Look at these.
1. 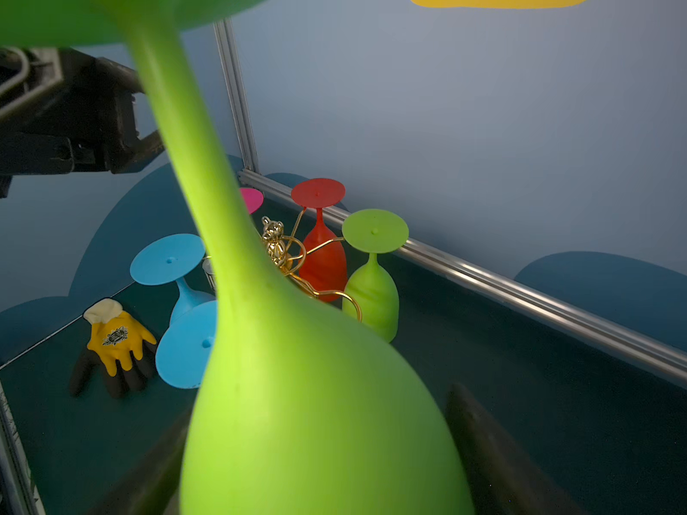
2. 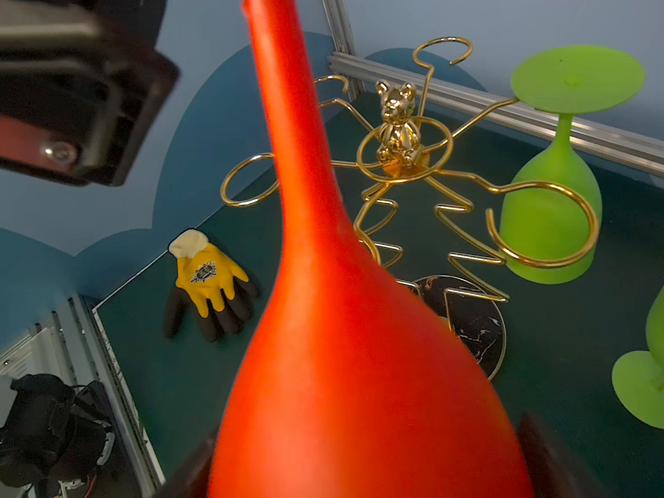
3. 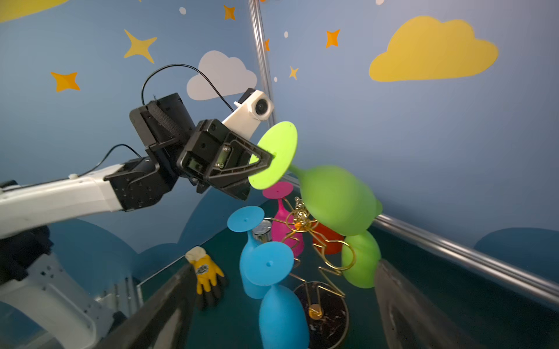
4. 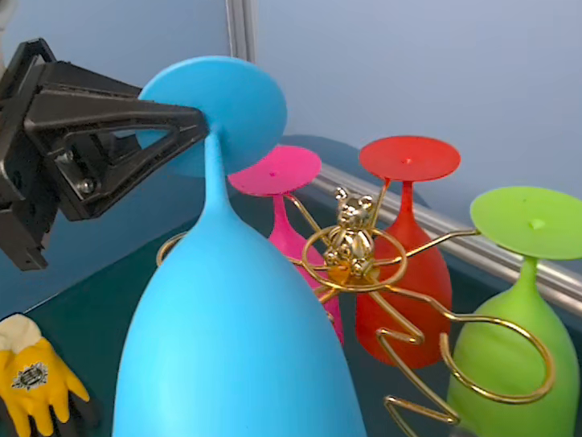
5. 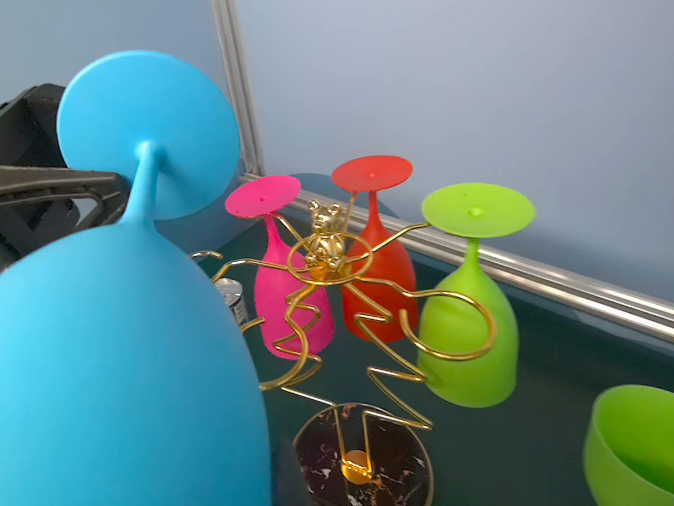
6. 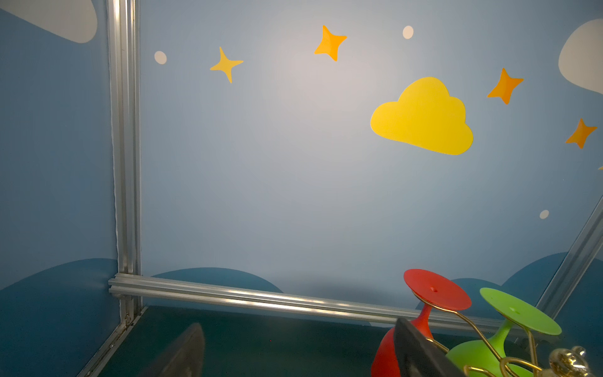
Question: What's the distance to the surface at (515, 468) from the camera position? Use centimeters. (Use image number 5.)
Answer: 50.3 cm.

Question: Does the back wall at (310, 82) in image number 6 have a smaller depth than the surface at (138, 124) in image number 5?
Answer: No.

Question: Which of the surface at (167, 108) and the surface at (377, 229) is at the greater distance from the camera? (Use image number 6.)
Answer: The surface at (377, 229).

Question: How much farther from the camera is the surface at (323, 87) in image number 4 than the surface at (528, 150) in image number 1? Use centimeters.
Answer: 39.8 cm.

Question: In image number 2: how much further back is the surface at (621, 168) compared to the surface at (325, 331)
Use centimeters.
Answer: 42.8 cm.

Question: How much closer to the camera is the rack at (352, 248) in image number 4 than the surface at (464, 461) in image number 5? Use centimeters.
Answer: 14.5 cm.

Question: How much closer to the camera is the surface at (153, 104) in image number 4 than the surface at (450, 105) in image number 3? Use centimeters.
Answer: 22.3 cm.

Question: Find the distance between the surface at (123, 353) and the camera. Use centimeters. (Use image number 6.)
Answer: 40.2 cm.

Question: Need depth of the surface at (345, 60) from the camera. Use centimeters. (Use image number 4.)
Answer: 81.4 cm.

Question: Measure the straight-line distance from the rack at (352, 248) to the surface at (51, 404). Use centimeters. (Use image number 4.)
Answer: 44.0 cm.

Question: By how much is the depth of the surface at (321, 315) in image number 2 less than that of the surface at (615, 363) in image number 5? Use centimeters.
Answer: 53.1 cm.

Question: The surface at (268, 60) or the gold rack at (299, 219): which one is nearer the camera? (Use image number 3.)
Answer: The gold rack at (299, 219).

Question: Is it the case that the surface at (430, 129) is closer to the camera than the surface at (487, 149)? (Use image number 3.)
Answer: No.

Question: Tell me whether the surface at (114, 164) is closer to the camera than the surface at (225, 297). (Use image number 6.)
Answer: Yes.

